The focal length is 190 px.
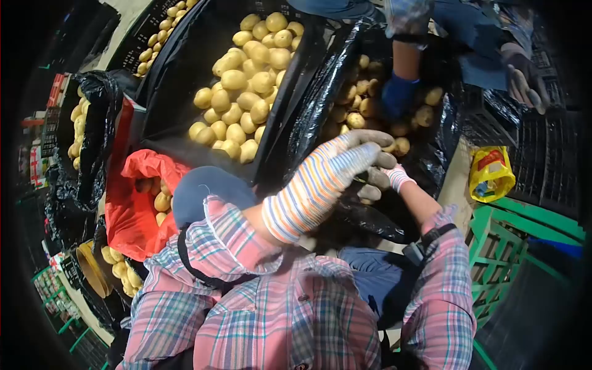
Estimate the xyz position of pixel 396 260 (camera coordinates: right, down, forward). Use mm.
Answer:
(229, 187, 396)

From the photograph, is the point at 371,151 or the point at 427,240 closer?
the point at 371,151

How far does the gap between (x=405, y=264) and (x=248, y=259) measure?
0.361m

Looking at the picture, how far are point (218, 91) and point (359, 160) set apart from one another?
553mm

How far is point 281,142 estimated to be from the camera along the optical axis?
1.391 ft

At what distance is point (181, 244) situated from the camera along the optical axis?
201 mm

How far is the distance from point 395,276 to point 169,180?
52.0 cm

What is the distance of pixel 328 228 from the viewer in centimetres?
66.5

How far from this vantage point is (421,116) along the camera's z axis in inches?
18.22

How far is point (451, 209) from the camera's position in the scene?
11.07 inches

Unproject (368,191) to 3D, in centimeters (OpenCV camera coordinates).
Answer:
(7.6, 0.8, 21.2)

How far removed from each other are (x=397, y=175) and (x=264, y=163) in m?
0.323

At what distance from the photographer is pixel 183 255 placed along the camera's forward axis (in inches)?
7.72

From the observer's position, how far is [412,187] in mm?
380

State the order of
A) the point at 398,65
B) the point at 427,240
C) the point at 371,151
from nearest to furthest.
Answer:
the point at 371,151, the point at 427,240, the point at 398,65

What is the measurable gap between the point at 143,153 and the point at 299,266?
1.395ft

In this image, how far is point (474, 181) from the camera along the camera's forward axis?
2.015 feet

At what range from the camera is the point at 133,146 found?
17.37 inches

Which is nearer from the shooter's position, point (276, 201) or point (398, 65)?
point (276, 201)

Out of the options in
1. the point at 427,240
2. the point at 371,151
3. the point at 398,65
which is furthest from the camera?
the point at 398,65

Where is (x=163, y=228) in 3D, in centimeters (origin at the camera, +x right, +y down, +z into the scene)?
(-29.5, 9.4, 31.2)

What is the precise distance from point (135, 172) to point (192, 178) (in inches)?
12.12
